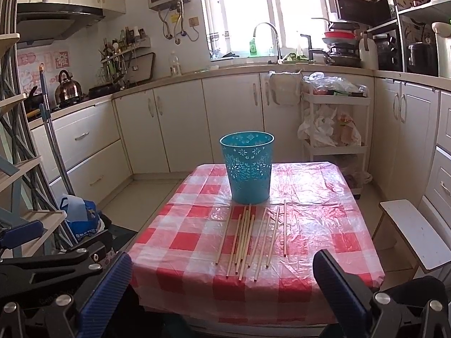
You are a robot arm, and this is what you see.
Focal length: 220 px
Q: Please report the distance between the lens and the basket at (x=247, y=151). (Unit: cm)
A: 47.6
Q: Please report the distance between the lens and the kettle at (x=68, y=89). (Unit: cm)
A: 126.7
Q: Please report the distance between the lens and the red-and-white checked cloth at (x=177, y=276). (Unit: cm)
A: 37.1
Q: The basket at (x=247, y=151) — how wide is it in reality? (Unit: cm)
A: 10.8
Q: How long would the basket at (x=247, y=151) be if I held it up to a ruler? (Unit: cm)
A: 19.6
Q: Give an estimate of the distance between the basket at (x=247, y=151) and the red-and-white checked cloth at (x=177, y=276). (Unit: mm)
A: 295
